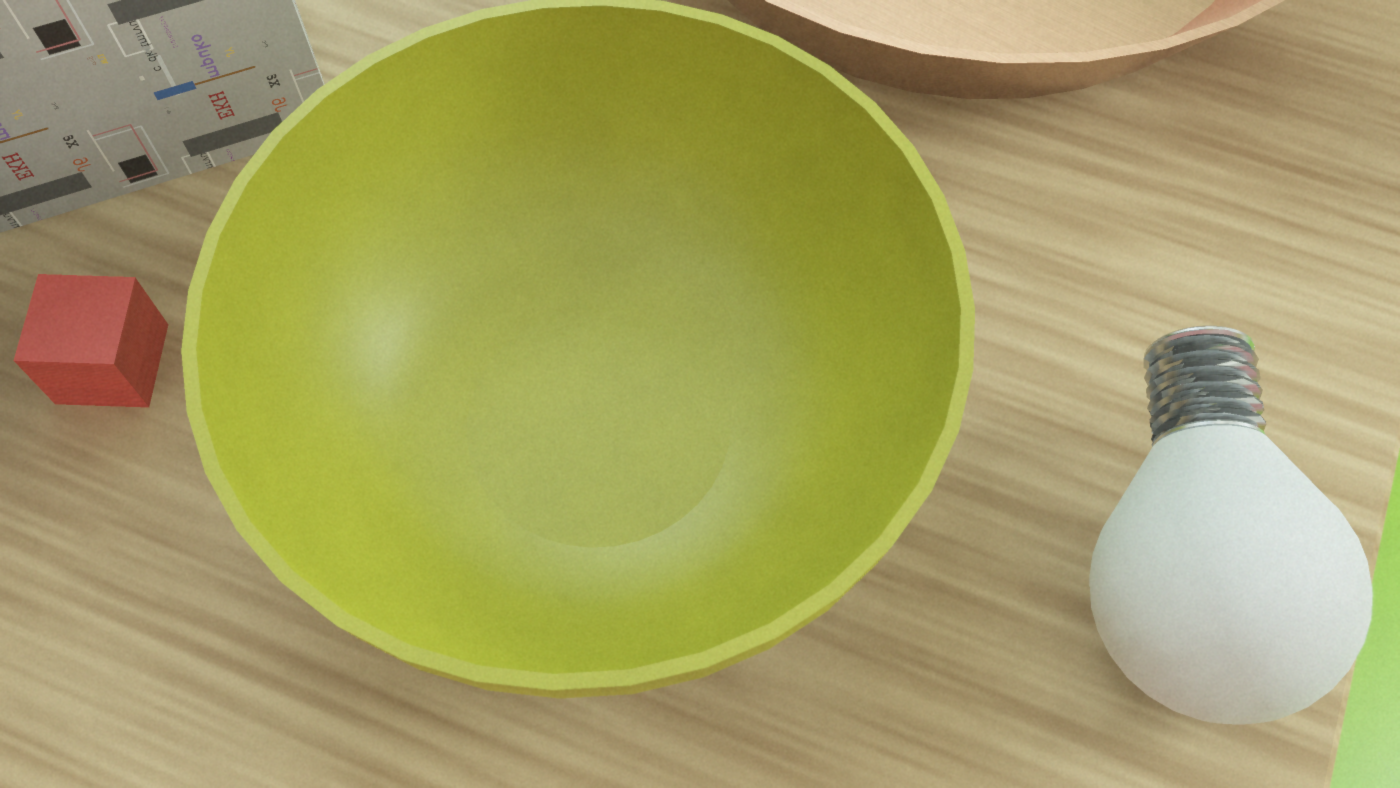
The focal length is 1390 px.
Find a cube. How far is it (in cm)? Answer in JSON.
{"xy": [92, 340], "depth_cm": 33.7}
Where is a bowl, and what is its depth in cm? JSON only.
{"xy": [579, 345], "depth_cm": 36.0}
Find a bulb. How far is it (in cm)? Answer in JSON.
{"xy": [1225, 550], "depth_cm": 28.1}
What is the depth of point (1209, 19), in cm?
38.9
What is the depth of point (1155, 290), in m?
0.372
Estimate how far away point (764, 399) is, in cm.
35.1
